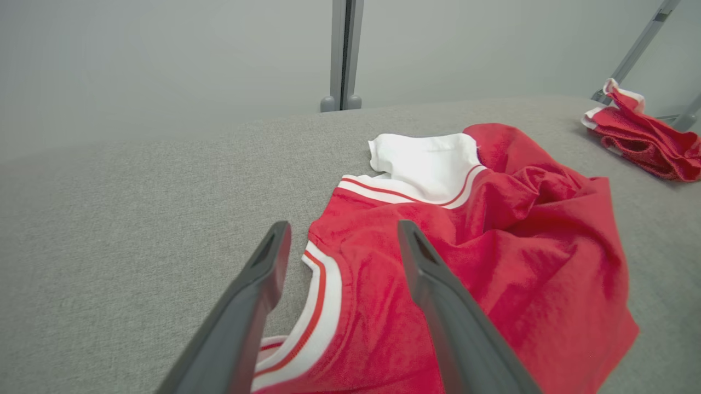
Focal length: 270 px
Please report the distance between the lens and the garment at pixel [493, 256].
~6.9 in

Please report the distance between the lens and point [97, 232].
~8.6 in

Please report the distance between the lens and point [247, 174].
~10.8 in

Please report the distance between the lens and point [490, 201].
~7.9 in

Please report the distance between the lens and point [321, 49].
~23.6 in

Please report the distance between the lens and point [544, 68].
~32.1 in

